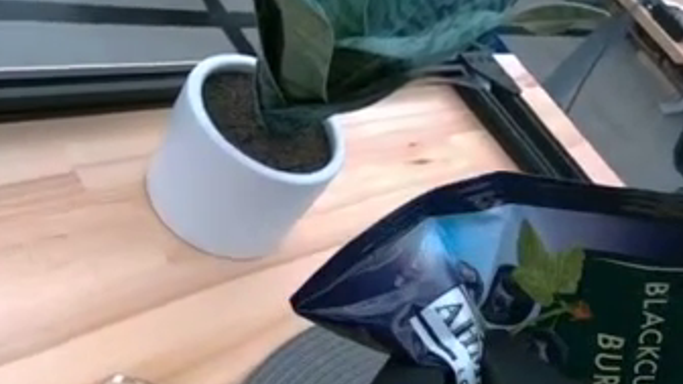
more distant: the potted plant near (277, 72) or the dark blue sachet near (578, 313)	the potted plant
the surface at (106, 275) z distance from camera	13.5 in
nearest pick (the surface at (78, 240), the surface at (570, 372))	the surface at (570, 372)
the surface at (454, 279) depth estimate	3.9 in
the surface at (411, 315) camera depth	3.8 in
